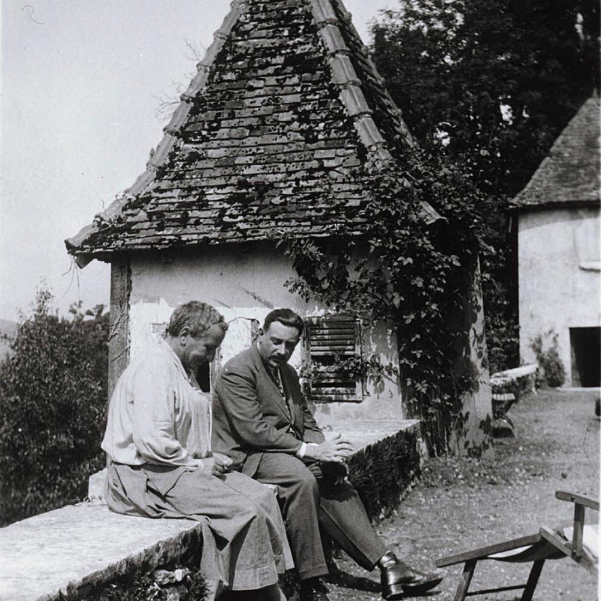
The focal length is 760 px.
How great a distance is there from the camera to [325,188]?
936 cm

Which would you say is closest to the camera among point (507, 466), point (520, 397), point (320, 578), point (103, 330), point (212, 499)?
point (212, 499)

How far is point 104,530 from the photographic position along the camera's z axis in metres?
3.61

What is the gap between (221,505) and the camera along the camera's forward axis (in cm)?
371

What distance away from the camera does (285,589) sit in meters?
4.31

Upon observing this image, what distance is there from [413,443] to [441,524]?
157 cm

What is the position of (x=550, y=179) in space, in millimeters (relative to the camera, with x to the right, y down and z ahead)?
(6654, -3219, 20156)

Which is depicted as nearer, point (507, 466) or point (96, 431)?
point (507, 466)

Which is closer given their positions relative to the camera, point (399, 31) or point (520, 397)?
point (399, 31)

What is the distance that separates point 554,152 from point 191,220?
38.4ft

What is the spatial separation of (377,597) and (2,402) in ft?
53.0

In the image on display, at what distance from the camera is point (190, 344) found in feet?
13.4

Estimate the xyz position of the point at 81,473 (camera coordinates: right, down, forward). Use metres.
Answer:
(-5.32, 4.20, 18.42)

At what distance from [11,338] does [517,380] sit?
12.5m

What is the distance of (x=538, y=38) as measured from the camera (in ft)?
44.6

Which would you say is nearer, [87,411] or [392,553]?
[392,553]

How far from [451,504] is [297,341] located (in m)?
3.34

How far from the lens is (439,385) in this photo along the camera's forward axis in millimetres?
9430

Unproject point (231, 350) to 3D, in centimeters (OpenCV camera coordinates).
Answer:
(-88, 64, 973)

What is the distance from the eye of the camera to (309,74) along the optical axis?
10.4 m

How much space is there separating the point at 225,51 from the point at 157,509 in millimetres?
8556

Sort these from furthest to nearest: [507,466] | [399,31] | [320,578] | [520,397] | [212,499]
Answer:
[520,397]
[399,31]
[507,466]
[320,578]
[212,499]

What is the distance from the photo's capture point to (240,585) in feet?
11.9
